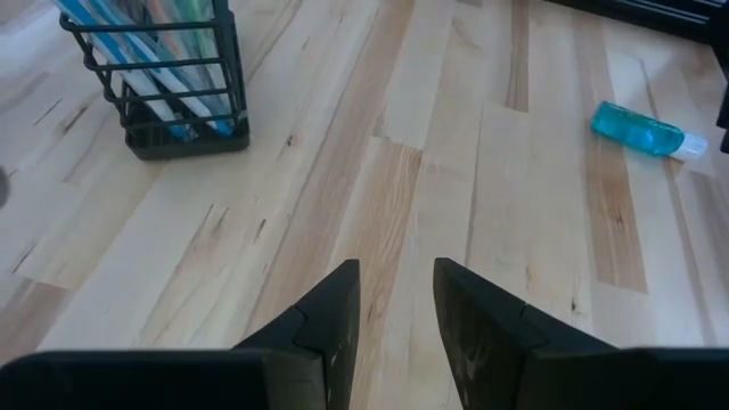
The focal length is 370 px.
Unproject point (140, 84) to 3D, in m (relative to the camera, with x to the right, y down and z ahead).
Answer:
(-0.131, -0.072, 0.211)

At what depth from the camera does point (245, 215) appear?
0.248 meters

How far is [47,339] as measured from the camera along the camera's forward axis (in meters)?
0.195

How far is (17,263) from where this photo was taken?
21.3 centimetres

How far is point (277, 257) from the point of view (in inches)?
9.26

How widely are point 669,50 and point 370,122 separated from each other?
38.9 centimetres

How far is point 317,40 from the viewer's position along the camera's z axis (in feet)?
1.158

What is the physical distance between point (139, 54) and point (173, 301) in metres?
0.139

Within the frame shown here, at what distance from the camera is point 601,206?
11.52 inches

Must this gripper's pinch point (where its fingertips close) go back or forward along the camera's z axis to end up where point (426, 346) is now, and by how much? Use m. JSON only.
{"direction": "forward", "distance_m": 0.110}

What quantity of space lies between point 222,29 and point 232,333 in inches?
6.66

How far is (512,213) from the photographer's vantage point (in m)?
0.278

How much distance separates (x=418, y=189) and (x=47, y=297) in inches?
9.40

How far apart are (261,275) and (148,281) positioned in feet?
0.213

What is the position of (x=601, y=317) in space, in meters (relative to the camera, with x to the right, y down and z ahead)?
(0.157, 0.072, 0.244)

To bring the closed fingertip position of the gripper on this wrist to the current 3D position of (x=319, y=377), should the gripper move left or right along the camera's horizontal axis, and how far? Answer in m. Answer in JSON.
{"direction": "left", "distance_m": 0.017}

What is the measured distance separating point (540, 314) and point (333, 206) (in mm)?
199

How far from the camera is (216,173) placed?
0.261 m

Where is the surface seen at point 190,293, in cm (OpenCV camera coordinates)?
(-10.4, 5.0, 21.7)

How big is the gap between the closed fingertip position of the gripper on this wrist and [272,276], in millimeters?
139

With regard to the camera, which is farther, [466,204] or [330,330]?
[466,204]

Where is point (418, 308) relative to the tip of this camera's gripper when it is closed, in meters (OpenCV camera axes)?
(0.022, 0.043, 0.121)

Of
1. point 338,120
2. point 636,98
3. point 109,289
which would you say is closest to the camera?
point 109,289

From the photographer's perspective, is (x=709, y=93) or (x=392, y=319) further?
(x=709, y=93)

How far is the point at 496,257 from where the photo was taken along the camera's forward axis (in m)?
0.256

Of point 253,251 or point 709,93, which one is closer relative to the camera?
point 253,251

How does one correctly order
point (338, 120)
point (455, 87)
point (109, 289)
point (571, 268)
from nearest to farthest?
point (109, 289) → point (571, 268) → point (338, 120) → point (455, 87)
